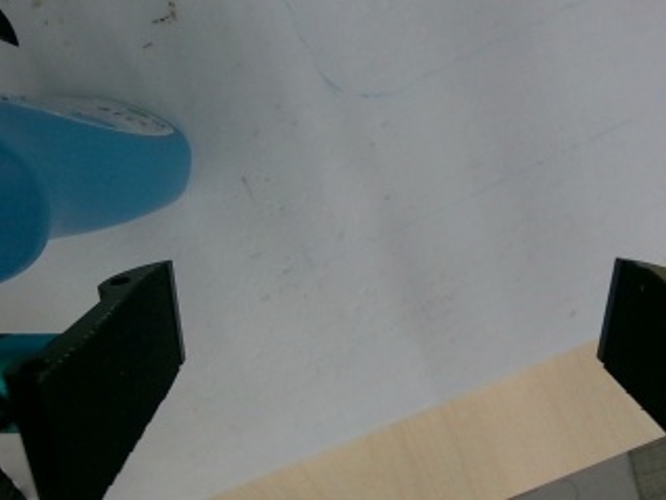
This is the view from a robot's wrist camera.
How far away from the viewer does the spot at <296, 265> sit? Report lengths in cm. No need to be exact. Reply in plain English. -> Close to 27 centimetres.
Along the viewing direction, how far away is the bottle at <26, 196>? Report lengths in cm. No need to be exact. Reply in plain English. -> 11 centimetres.
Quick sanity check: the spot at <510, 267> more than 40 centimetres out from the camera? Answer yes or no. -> no
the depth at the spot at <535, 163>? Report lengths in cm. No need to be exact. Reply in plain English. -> 26 centimetres, roughly.
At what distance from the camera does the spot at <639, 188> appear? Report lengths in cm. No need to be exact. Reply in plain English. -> About 26 centimetres from the camera.
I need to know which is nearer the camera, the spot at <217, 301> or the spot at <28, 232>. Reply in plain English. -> Going with the spot at <28, 232>.
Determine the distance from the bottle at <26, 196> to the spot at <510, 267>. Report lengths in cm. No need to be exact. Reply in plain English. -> About 25 centimetres apart.
